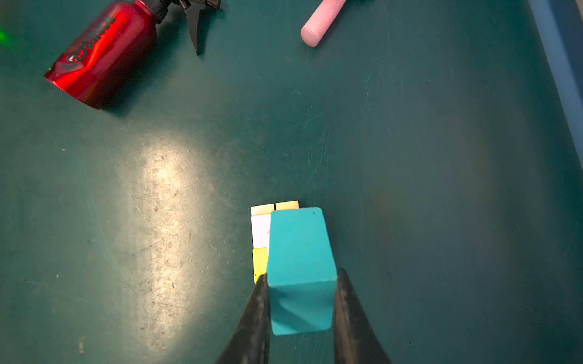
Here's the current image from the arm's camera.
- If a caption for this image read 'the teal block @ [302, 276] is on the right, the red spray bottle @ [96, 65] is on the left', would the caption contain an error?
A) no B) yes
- A) no
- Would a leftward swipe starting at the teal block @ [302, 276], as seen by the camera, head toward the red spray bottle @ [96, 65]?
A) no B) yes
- B) yes
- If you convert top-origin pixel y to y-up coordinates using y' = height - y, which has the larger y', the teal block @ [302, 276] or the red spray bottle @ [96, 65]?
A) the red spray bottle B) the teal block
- A) the red spray bottle
